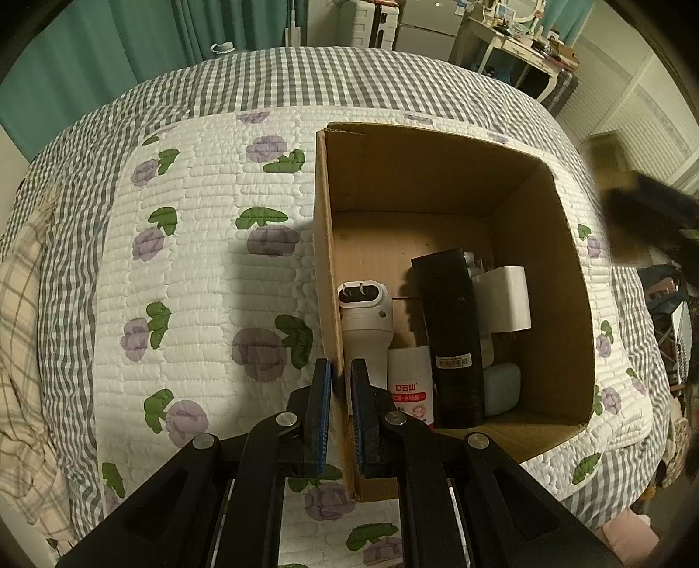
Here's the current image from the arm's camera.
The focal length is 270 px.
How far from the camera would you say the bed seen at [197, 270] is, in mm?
215 mm
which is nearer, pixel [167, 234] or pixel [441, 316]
Pixel [441, 316]
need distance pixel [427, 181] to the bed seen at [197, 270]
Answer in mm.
215 mm
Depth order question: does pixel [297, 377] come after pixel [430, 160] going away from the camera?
Yes
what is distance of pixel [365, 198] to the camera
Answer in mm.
213 mm
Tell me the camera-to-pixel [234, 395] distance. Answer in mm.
191 mm
